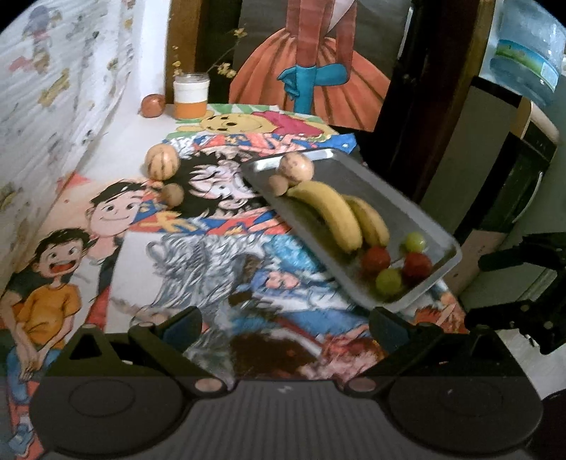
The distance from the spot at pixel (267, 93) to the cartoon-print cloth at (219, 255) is 78.3 cm.
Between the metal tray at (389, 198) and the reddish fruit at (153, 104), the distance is 55.9 cm.
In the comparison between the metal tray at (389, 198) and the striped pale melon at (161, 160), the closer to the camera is the striped pale melon.
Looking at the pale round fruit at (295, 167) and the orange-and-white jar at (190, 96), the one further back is the orange-and-white jar.
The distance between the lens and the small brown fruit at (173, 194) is 28.6 cm.
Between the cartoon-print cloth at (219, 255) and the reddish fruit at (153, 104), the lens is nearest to the cartoon-print cloth.
